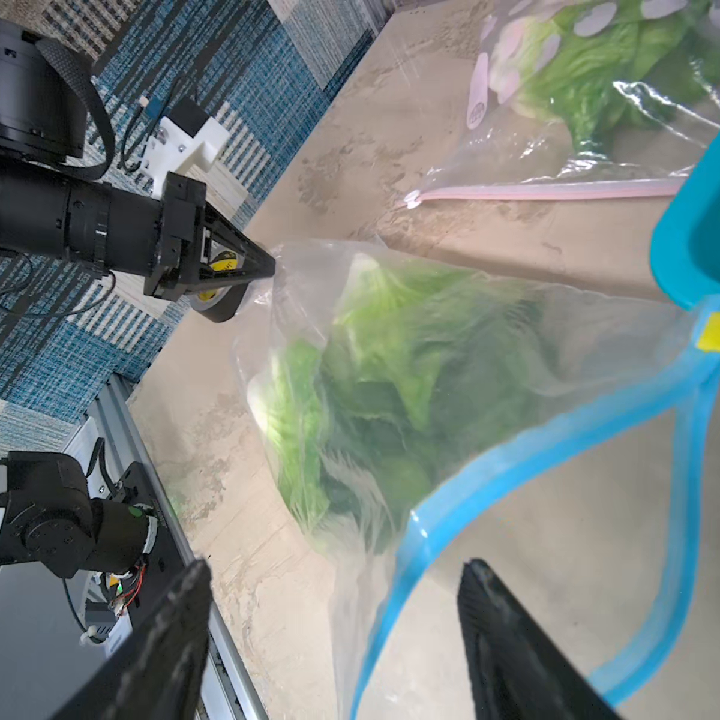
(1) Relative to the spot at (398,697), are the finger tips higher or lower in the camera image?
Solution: higher
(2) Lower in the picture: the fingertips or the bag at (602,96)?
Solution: the fingertips
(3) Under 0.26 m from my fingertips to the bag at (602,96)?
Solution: no
